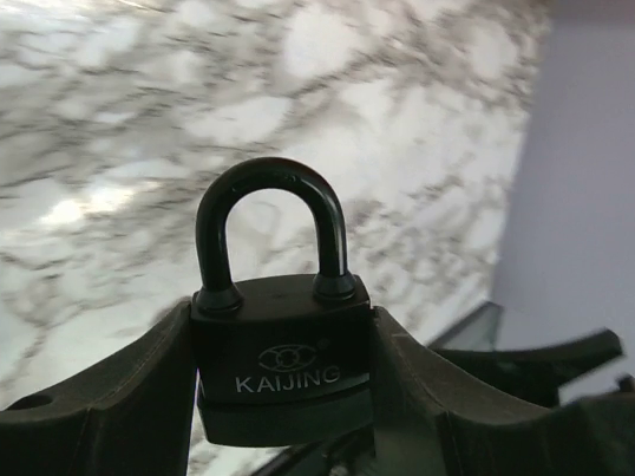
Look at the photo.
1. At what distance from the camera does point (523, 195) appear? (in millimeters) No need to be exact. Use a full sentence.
Along the camera's viewing axis, point (523, 195) is 643 mm out.
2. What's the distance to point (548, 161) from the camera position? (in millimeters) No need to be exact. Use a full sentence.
The depth of point (548, 161) is 617 mm.
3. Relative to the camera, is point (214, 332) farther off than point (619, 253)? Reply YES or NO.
NO
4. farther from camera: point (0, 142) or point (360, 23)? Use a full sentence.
Comparing how far point (0, 142) and point (360, 23) are from the camera, the farther is point (360, 23).
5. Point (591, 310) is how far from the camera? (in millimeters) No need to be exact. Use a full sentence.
Point (591, 310) appears at a camera distance of 626 mm.
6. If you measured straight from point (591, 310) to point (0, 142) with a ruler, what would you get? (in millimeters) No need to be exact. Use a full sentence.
The Euclidean distance from point (591, 310) to point (0, 142) measures 681 mm.
